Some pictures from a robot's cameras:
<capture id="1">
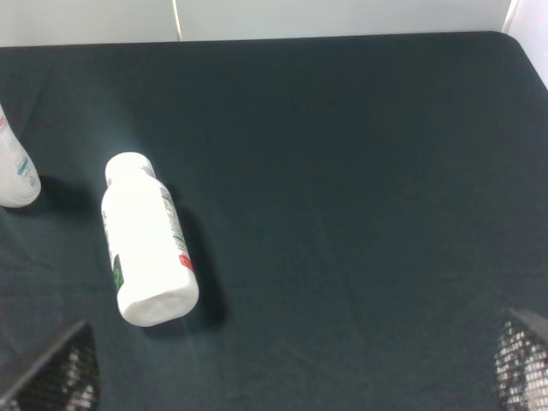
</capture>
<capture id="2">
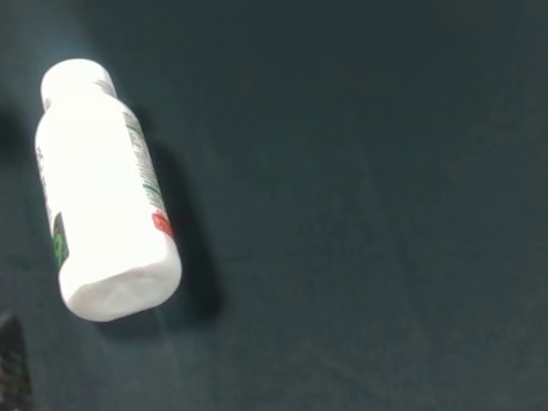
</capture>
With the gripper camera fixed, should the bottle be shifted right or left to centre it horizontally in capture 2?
right
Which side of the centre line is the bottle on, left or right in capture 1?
left
